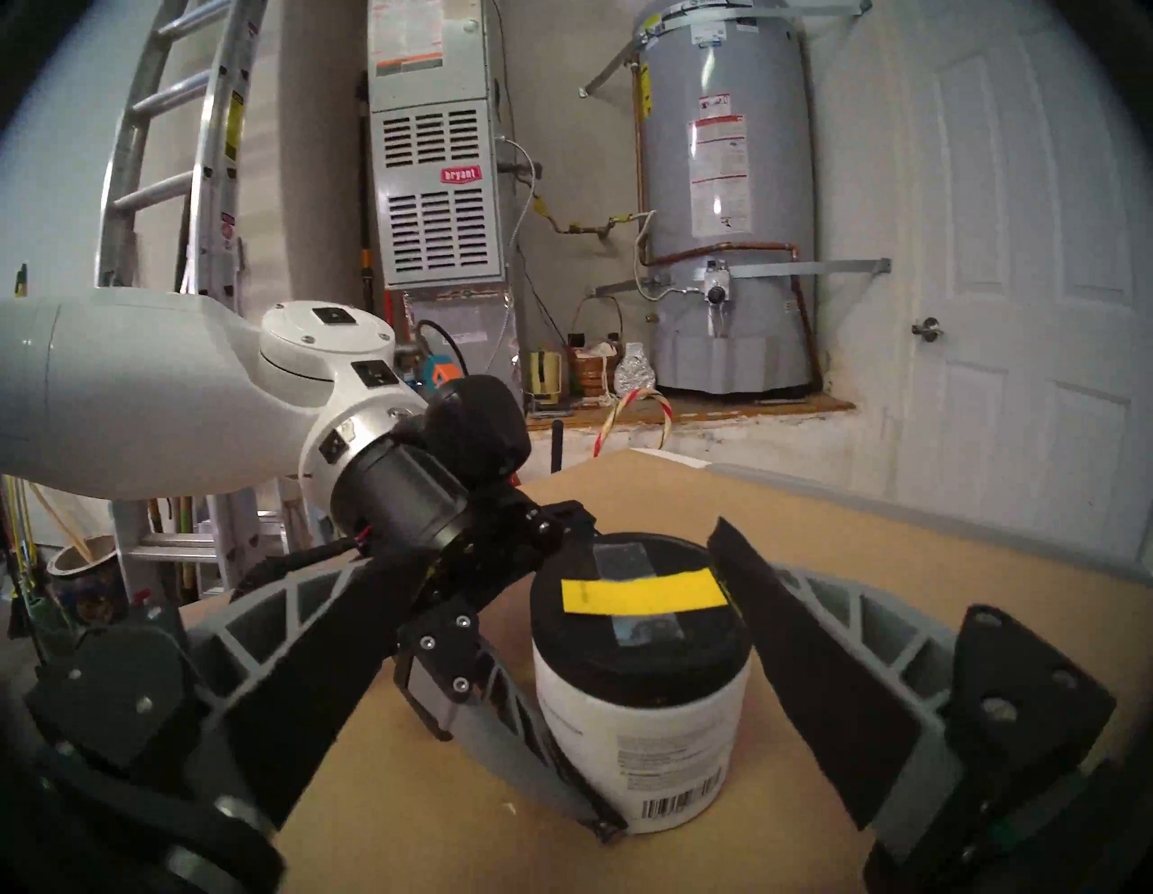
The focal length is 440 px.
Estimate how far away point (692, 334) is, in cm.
148.9
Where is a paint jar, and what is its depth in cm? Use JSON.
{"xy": [638, 693], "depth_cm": 10.4}
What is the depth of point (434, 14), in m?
1.038
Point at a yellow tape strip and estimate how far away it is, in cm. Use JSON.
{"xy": [686, 591], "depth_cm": 12.9}
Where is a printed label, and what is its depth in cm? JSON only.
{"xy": [718, 141], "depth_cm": 129.8}
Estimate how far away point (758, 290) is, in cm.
137.3
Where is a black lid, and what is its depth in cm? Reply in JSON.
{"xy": [666, 672], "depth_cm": 10.2}
